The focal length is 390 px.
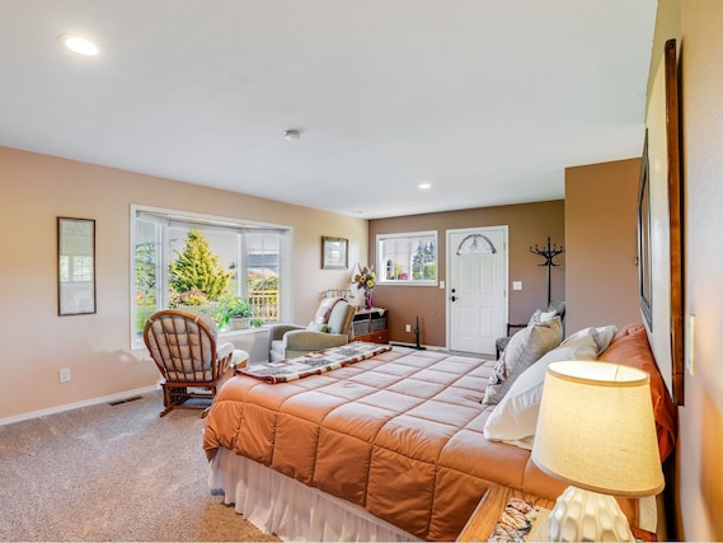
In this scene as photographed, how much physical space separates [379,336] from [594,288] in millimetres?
3735

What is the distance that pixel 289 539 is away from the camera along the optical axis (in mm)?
1908

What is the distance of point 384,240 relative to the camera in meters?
7.45

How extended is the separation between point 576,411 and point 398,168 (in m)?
3.41

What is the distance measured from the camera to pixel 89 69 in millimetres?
2025

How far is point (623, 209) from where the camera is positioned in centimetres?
373

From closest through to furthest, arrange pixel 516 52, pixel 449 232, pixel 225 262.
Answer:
pixel 516 52, pixel 225 262, pixel 449 232

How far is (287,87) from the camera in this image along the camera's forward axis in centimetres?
226

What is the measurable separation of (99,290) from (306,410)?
3.01m

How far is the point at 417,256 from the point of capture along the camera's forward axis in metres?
7.10

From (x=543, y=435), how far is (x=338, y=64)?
1917mm

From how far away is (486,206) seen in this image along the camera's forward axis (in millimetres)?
6262

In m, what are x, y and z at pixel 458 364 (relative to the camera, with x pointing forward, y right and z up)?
(2.84, 0.69, -0.67)

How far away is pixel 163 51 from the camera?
6.17ft

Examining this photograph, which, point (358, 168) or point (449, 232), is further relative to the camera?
point (449, 232)

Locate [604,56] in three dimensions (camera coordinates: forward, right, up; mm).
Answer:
(2029, 1232, 1093)

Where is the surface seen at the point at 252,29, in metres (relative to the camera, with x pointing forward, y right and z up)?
(1.74, -0.50, 1.09)

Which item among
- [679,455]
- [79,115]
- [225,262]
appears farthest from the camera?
[225,262]

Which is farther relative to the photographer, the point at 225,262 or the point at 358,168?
the point at 225,262

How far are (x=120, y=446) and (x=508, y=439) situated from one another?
2.78 meters

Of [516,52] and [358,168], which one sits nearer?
[516,52]

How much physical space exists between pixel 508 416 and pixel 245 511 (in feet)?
4.90

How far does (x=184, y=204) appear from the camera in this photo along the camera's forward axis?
4508mm
